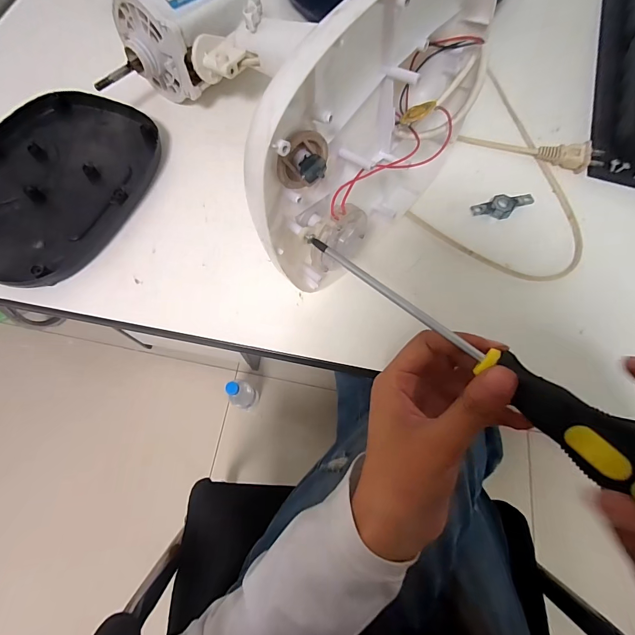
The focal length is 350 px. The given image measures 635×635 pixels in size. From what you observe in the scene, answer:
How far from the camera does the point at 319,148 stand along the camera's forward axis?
20.7 centimetres

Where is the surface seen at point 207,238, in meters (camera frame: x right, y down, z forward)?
(-0.106, -0.076, 0.324)

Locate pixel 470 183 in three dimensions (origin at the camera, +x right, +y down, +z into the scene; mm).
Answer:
(151, -136, 359)

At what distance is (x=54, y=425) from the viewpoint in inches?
42.80

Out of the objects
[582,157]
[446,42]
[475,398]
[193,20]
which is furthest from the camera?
[582,157]

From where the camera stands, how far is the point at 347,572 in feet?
0.686

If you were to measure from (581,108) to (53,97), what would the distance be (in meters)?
0.593

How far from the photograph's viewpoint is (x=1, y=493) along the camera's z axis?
3.326 ft

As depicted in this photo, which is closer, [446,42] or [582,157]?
[446,42]

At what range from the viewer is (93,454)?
1.118 meters

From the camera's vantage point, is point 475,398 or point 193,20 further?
point 193,20

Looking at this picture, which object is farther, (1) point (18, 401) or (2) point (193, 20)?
(1) point (18, 401)

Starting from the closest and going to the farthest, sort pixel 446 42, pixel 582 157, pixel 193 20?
pixel 446 42
pixel 193 20
pixel 582 157

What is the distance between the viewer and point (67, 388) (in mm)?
1065

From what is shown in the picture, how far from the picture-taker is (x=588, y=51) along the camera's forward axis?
0.435 meters

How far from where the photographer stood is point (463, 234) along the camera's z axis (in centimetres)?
33.9

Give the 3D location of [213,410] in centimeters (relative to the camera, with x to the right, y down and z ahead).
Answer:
(-29.3, 25.1, 98.7)

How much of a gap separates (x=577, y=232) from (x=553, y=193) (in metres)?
0.045

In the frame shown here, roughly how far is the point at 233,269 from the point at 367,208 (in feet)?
0.449

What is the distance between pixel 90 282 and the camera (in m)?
0.302

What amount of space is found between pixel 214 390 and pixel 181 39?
0.857 meters

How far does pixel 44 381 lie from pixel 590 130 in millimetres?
1357

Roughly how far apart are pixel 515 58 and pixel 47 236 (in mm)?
574
